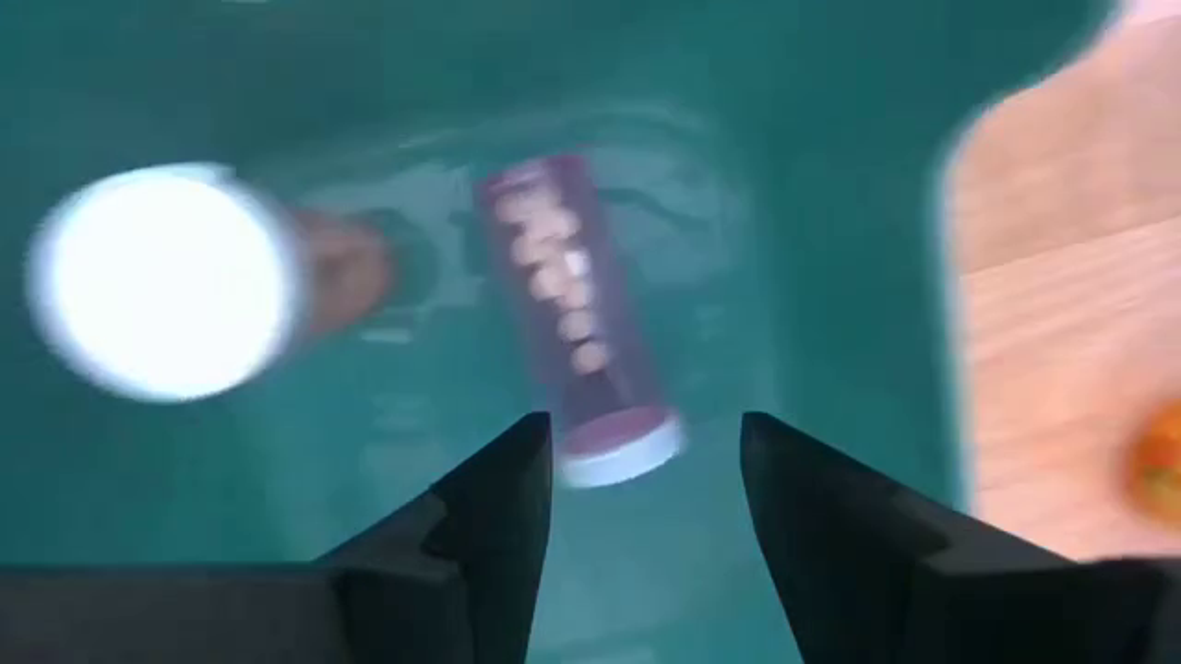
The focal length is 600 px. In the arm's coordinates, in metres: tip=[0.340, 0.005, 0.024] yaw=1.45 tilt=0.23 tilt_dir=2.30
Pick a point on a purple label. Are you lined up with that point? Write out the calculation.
Purple label: at (574, 332)
Where the gripper would land: (617, 395)
Error right in the picture ≈ -0.011 m
Error up in the picture ≈ 0.016 m
Picture right, in the arm's axes = (cos(yaw), sin(yaw)) = (cos(1.45), sin(1.45)) = (0.121, 0.993)
Picture up, in the arm's axes = (-sin(yaw), cos(yaw)) = (-0.993, 0.121)
Move = error right · picture right + error up · picture up = -0.011 · (0.121, 0.993) + 0.016 · (-0.993, 0.121) = (-0.017, -0.009) m
Target = tip + move = (0.340, 0.005) + (-0.017, -0.009) = (0.323, -0.004) m
Length of the move = √((-0.017)² + (-0.009)²) = 0.019 m
Lined up (within 0.02 m)? 0.019 < 0.02, so yes
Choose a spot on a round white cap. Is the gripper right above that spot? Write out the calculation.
Round white cap: at (163, 283)
Where the gripper would land: (617, 395)
Error right in the picture ≈ -0.064 m
Error up in the picture ≈ 0.032 m
Picture right, in the arm's axes = (cos(yaw), sin(yaw)) = (cos(1.45), sin(1.45)) = (0.121, 0.993)
Picture up, in the arm's axes = (-sin(yaw), cos(yaw)) = (-0.993, 0.121)
Move = error right · picture right + error up · picture up = -0.064 · (0.121, 0.993) + 0.032 · (-0.993, 0.121) = (-0.040, -0.060) m
Target = tip + move = (0.340, 0.005) + (-0.040, -0.060) = (0.300, -0.055) m
Length of the move = √((-0.040)² + (-0.060)²) = 0.072 m
Lined up (within 0.02 m)? 0.072 ≥ 0.02, so no
